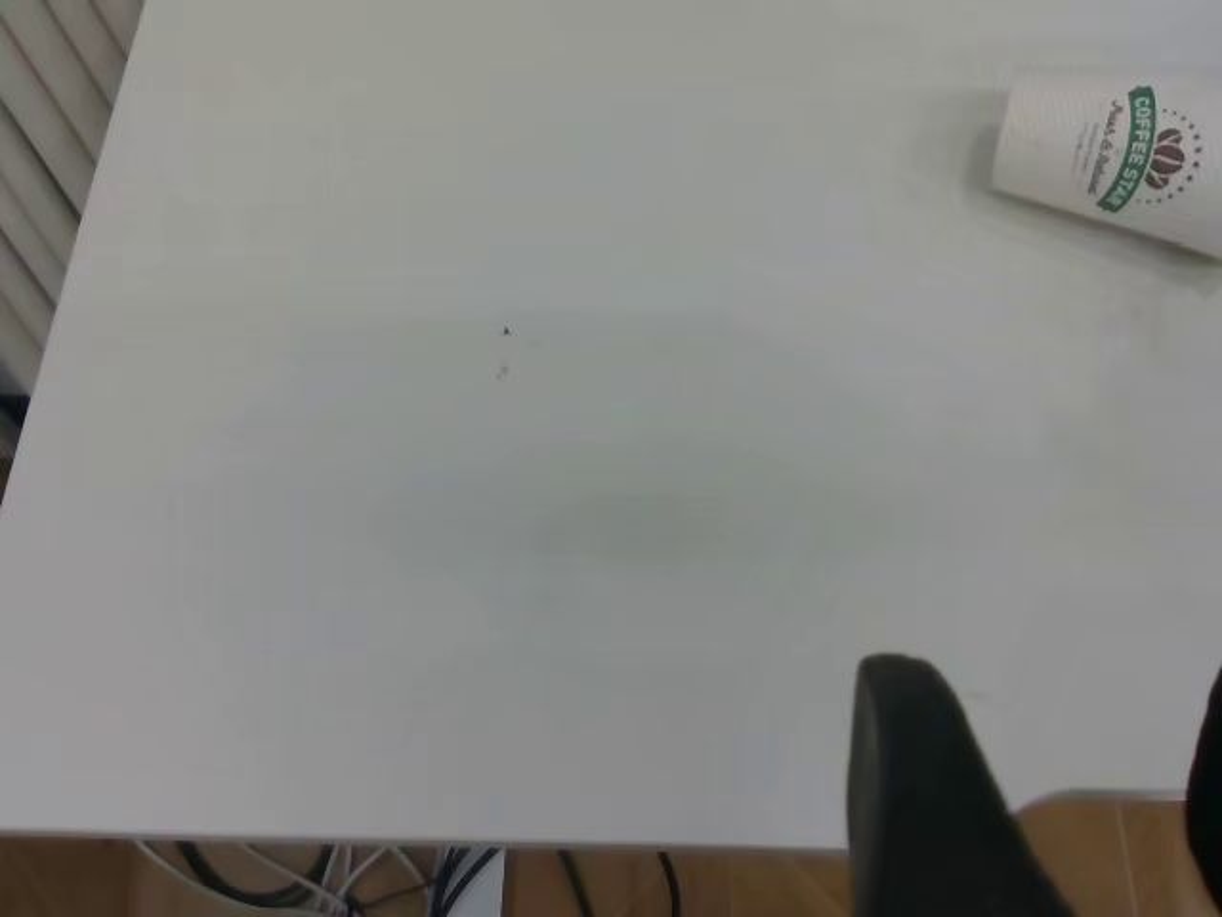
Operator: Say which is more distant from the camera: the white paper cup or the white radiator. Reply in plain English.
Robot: I'd go with the white radiator.
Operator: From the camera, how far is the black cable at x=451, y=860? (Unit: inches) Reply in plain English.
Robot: About 47.1 inches.
